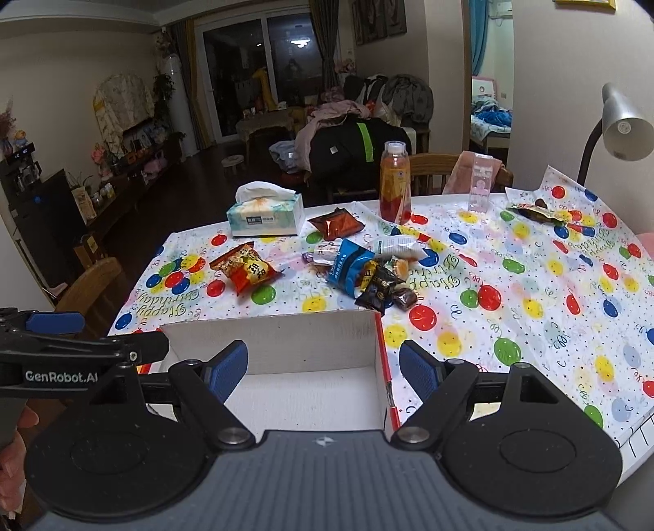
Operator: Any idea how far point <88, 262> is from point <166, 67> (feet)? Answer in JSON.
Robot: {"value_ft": 11.3}
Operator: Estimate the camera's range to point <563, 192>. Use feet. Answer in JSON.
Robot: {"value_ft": 2.1}
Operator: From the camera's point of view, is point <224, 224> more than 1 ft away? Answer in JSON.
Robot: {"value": true}
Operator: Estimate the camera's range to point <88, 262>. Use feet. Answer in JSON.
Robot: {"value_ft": 6.1}
